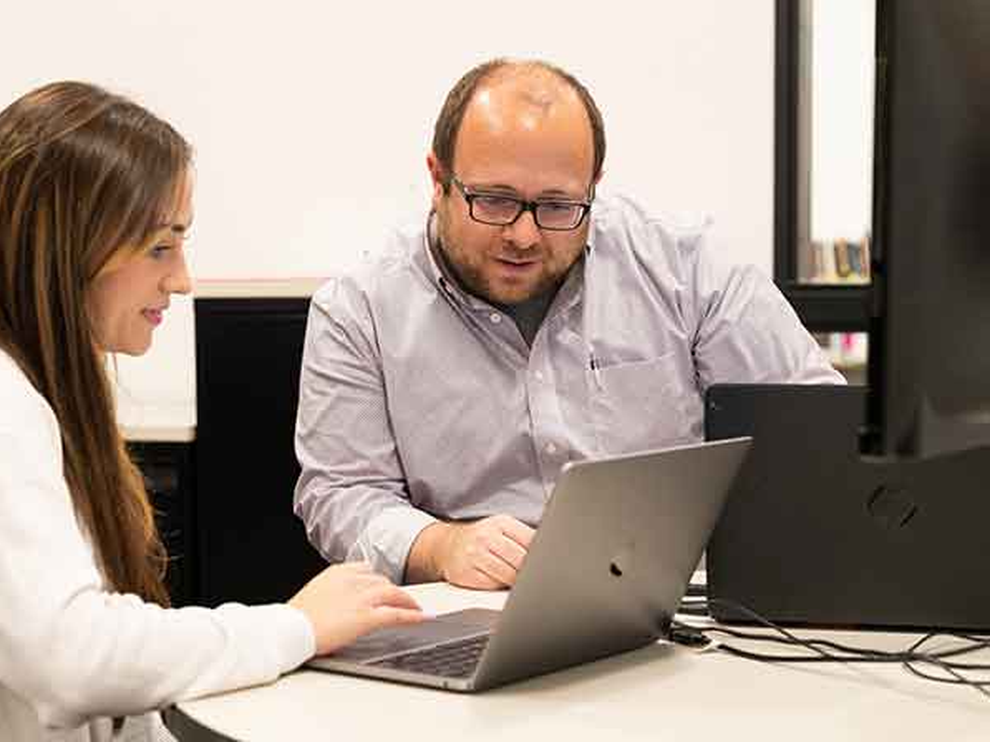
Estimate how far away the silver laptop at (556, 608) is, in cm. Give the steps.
Edge pixels: (310, 666), (750, 439)
Actual size ≈ 44.3 cm
Apparent size = √((750 - 310)² + (666 - 439)²) = 495 px
Focal length ≈ 1540 px
Depth = focal length × actual size / apparent size = 1540 × 44.3 / 495 = 137.8 cm
